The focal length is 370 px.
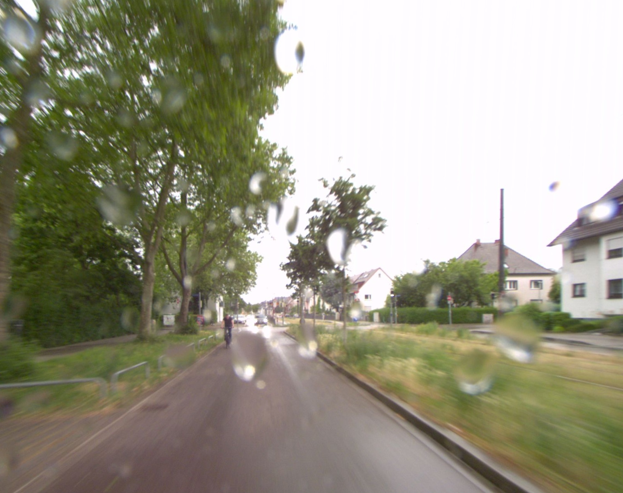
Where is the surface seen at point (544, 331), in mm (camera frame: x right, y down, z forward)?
(15992, 6115, 28062)

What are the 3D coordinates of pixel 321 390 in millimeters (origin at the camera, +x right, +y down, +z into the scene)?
(203, 3149, 7912)

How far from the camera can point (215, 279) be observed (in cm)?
4521

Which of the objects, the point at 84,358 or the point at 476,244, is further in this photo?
the point at 476,244

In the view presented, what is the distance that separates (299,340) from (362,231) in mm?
9203

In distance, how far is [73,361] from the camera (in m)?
10.7

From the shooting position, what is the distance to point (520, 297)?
5937cm

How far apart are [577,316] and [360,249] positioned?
88.2 feet

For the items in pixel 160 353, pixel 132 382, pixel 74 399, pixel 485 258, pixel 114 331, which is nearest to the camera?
pixel 74 399

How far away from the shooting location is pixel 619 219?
30032 millimetres

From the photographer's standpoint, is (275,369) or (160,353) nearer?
(275,369)

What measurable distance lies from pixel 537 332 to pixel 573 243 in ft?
28.5

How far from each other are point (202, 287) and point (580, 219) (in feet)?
131

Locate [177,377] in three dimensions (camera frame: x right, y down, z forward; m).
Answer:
(-3.66, 3.51, 9.29)

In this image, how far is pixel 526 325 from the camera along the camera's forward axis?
98.4 ft

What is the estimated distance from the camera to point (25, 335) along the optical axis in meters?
12.9

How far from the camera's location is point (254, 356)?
556 inches

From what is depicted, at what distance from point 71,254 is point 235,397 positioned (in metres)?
17.0

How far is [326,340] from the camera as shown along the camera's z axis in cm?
1805

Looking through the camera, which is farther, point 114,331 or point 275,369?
point 114,331

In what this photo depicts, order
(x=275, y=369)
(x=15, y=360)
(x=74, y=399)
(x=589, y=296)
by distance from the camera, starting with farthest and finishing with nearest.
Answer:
(x=589, y=296), (x=275, y=369), (x=15, y=360), (x=74, y=399)

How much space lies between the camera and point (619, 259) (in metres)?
28.5

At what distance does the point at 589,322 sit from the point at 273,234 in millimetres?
22850
